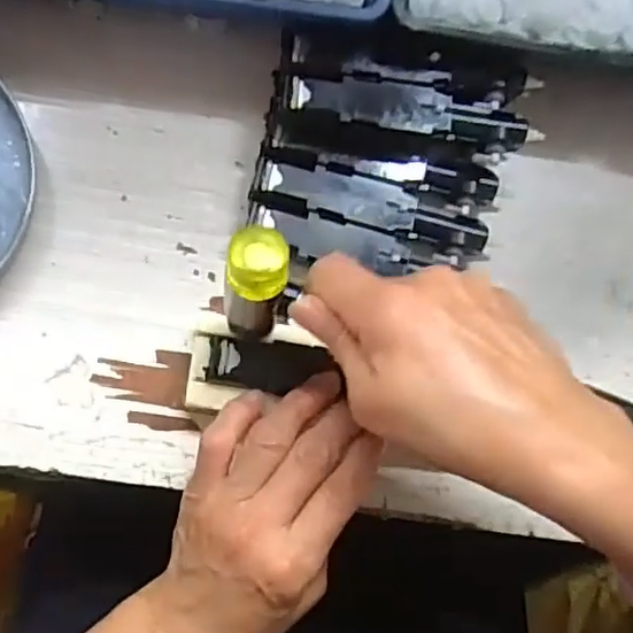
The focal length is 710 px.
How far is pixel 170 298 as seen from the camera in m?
0.349

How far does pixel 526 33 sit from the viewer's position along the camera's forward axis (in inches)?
14.02

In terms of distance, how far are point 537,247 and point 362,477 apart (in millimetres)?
169

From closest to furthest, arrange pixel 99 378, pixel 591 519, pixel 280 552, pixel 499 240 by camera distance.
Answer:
1. pixel 591 519
2. pixel 280 552
3. pixel 99 378
4. pixel 499 240

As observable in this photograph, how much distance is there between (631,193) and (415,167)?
125mm

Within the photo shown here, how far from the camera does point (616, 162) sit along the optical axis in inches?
16.38

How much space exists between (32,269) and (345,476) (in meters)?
0.180

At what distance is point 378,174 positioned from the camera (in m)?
0.365

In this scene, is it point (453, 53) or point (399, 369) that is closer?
point (399, 369)

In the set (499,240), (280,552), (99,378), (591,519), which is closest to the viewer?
(591,519)

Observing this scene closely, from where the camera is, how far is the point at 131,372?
34.0 cm

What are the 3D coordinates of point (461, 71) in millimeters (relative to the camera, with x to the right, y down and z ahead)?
(69, -117, 362)

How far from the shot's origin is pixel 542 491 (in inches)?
9.09

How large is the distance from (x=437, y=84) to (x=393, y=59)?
24 millimetres

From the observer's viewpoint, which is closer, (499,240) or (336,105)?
(336,105)

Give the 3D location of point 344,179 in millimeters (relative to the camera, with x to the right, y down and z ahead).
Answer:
(13, -66, 360)

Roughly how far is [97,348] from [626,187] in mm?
291

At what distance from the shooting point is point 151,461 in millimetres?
332

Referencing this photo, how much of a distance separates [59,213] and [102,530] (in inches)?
9.18

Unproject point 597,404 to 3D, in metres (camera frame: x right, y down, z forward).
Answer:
(0.095, 0.031, 0.249)

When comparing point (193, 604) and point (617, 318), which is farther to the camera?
point (617, 318)

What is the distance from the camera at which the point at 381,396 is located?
0.242 metres

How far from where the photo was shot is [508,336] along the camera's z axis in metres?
0.253
